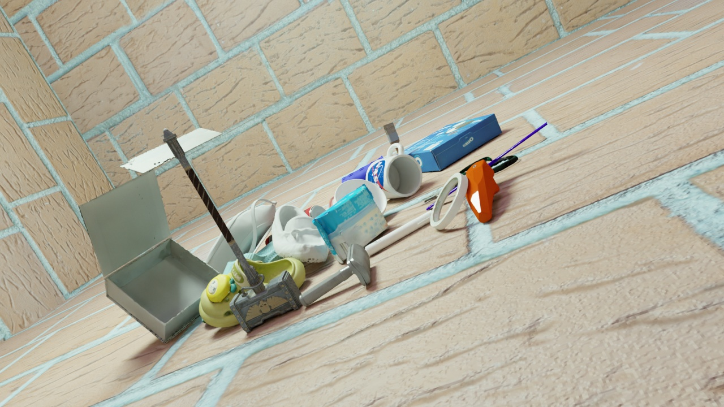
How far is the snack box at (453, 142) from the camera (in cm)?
130.9
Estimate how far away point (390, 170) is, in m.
1.088
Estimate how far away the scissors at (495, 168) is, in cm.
97.1
